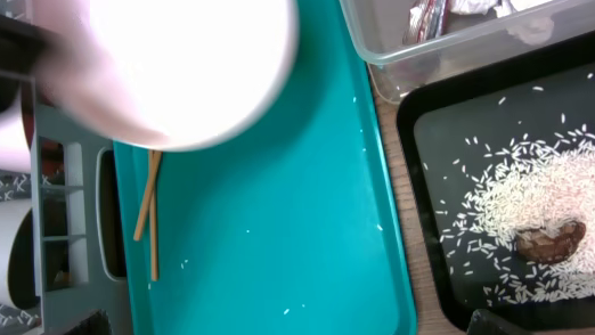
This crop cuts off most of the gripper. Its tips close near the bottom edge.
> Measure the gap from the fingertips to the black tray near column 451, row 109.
271 mm.
